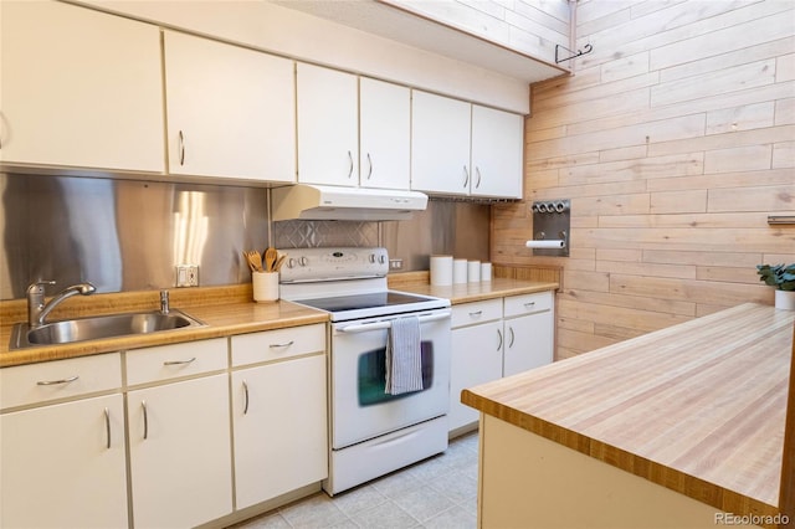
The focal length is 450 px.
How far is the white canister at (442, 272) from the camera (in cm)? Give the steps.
Opposite edges: (441, 255), (441, 286)
Actual size ≈ 22.4 cm
Size in pixels = 286 - 255 = 31 px
Distance from the camera = focal length * actual size / size in pixels = 450 * 22.4 / 31 = 325.2 cm
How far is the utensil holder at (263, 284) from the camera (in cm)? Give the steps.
Opposite edges: (265, 271), (265, 302)
Actual size ≈ 17.0 cm
Size in pixels = 302 - 271 = 31 px
Distance from the camera = focal length * actual size / size in pixels = 450 * 17.0 / 31 = 246.8 cm
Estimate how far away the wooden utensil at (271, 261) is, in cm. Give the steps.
Opposite edges: (271, 247), (271, 271)
Actual size ≈ 13.4 cm
Size in pixels = 271 - 247 = 24 px
Distance from the camera = focal length * actual size / size in pixels = 450 * 13.4 / 24 = 251.2 cm
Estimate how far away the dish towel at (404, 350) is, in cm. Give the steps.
Opposite edges: (401, 317), (404, 394)
Actual size ≈ 38.5 cm
Size in pixels = sqrt((404 - 401)^2 + (394 - 317)^2) = 77 px
Distance from the camera = focal length * actual size / size in pixels = 450 * 38.5 / 77 = 225.0 cm
